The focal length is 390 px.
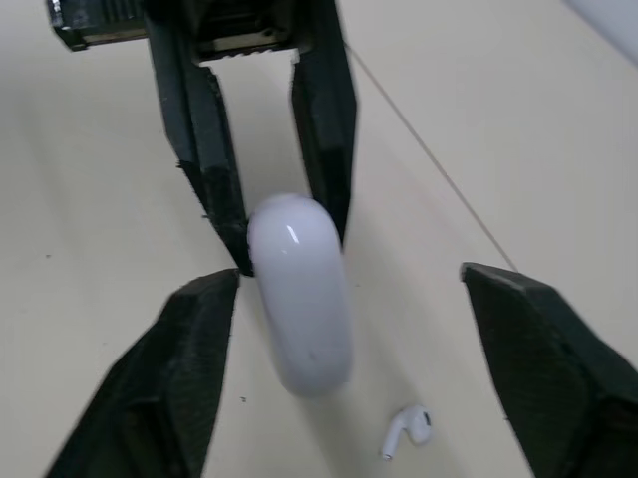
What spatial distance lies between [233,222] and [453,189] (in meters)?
0.234

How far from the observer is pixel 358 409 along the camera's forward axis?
19.3cm

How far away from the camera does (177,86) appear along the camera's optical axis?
3.70 inches

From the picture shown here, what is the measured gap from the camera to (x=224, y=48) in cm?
11.7

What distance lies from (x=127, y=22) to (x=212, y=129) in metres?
0.047

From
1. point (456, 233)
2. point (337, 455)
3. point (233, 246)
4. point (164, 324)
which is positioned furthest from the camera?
point (456, 233)

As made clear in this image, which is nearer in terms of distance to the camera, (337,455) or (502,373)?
(502,373)

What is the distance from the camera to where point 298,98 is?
0.106 meters

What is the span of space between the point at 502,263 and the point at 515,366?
0.209 meters

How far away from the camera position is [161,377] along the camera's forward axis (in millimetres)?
60

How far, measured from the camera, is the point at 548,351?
0.065 meters

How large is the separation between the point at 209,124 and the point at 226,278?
0.037 meters

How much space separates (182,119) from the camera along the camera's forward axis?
93mm

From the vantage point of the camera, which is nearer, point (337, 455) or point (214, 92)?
point (214, 92)

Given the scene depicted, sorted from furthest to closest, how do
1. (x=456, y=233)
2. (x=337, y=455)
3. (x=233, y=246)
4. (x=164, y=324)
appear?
(x=456, y=233)
(x=337, y=455)
(x=233, y=246)
(x=164, y=324)

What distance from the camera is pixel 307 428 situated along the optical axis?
179 millimetres

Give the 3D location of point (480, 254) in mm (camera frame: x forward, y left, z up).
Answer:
(265, -109, -11)

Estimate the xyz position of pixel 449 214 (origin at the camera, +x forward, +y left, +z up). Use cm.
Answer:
(27.8, -9.1, 1.8)

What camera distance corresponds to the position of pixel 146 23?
95mm

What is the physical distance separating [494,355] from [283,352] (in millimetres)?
47

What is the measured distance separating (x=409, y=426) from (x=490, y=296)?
0.134m

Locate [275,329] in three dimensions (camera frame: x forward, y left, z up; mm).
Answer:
(87, 10, -20)

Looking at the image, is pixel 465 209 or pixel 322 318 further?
pixel 465 209
